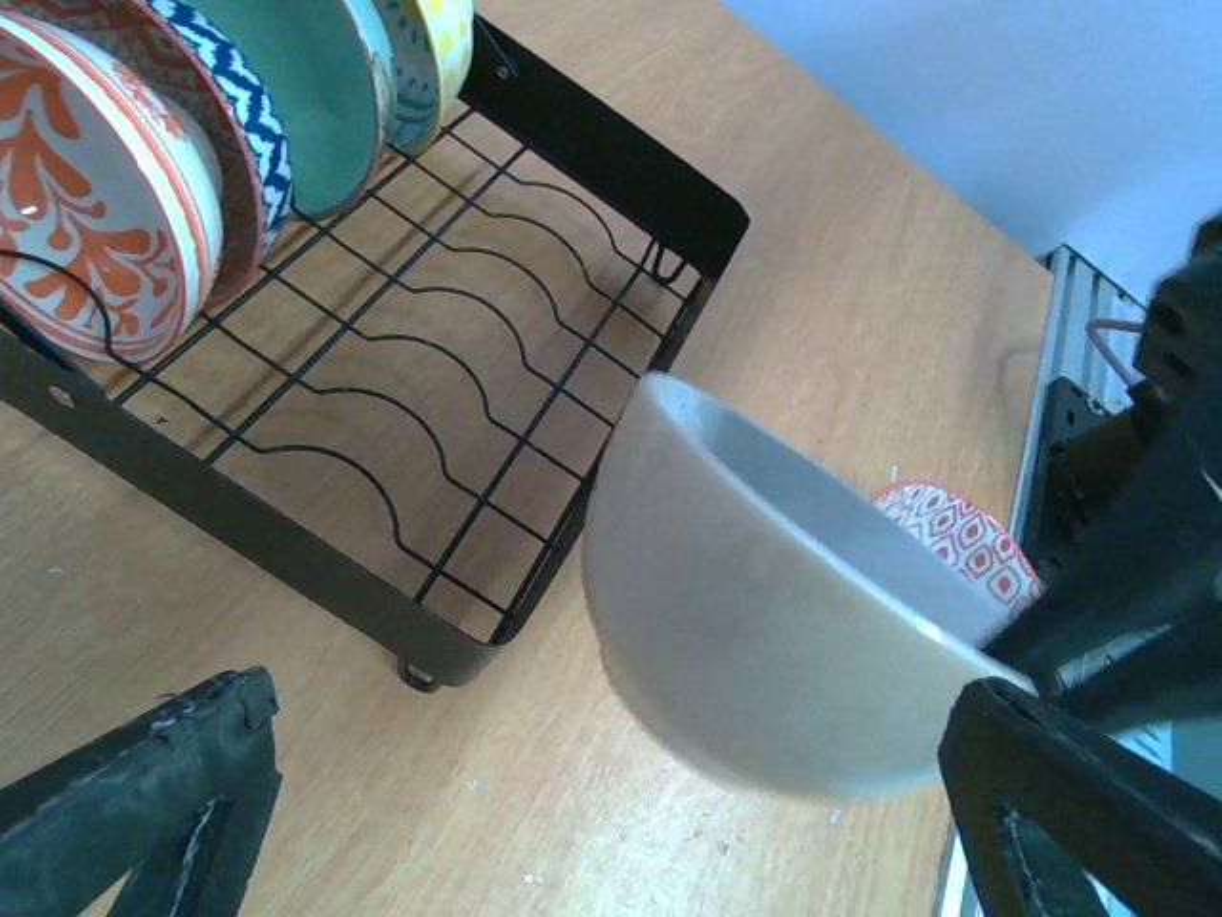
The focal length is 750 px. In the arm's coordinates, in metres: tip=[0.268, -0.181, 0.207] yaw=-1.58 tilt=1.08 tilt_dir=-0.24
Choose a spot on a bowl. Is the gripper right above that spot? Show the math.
Bowl: pixel (107, 190)
Going straight down, the gripper lands at: (377, 850)
Error right in the picture ~ -0.143 m
Error up in the picture ~ 0.207 m
Picture right, in the arm's axes = (cos(yaw), sin(yaw)) = (cos(-1.58), sin(-1.58)) = (-0.009, -1.000)
Picture up, in the arm's axes = (-sin(yaw), cos(yaw)) = (1.000, -0.009)
Move = error right * picture right + error up * picture up = -0.143 * (-0.009, -1.000) + 0.207 * (1.000, -0.009) = (0.208, 0.141) m
Target = tip + move = (0.268, -0.181) + (0.208, 0.141) = (0.476, -0.040) m
Length of the move = sqrt(0.208**2 + 0.141**2) = 0.251 m
Lined up (within 0.02 m)? 0.251 >= 0.02, so no
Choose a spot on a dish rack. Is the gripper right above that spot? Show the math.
Dish rack: pixel (384, 425)
Going straight down, the gripper lands at: (377, 850)
Error right in the picture ~ -0.025 m
Error up in the picture ~ 0.163 m
Picture right, in the arm's axes = (cos(yaw), sin(yaw)) = (cos(-1.58), sin(-1.58)) = (-0.009, -1.000)
Picture up, in the arm's axes = (-sin(yaw), cos(yaw)) = (1.000, -0.009)
Move = error right * picture right + error up * picture up = -0.025 * (-0.009, -1.000) + 0.163 * (1.000, -0.009) = (0.163, 0.024) m
Target = tip + move = (0.268, -0.181) + (0.163, 0.024) = (0.431, -0.157) m
Length of the move = sqrt(0.163**2 + 0.024**2) = 0.165 m
Lined up (within 0.02 m)? 0.165 >= 0.02, so no
